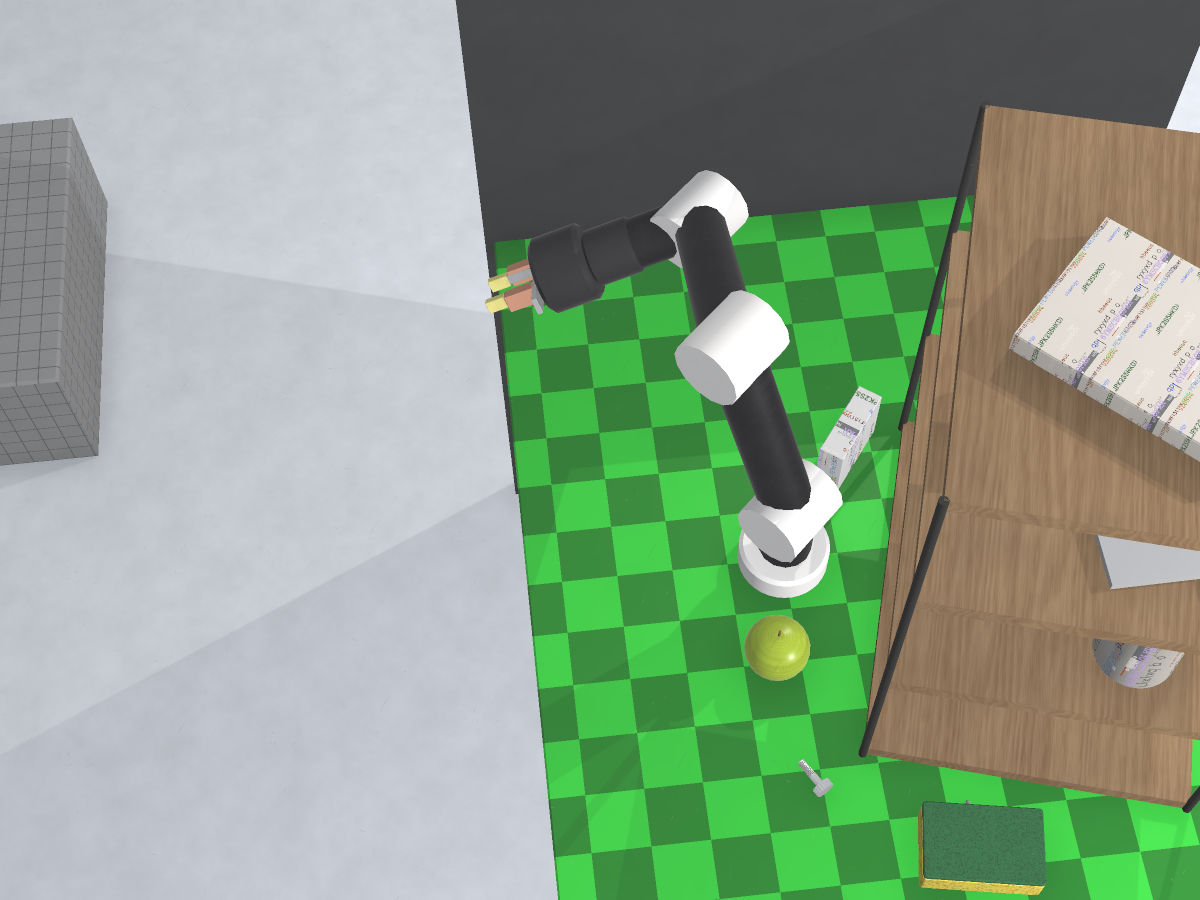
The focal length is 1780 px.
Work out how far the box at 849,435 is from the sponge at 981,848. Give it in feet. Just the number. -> 1.4
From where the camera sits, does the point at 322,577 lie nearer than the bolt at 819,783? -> No.
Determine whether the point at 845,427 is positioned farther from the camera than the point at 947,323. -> Yes.
